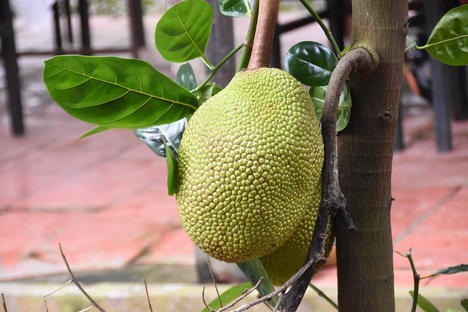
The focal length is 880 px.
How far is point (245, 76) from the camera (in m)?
1.502
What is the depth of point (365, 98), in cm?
155.6
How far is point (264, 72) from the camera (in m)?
1.492
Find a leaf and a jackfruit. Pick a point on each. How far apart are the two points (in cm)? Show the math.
Leaf: pixel (115, 92), depth ≈ 147.4 cm
Jackfruit: pixel (248, 166), depth ≈ 141.5 cm
Offset across the image ≈ 25.5 cm
Depth offset = 147.4 - 141.5 = 5.9 cm
Total distance = √(offset across the image² + depth offset²) = √(25.5² + 5.9²) = 26.2 cm
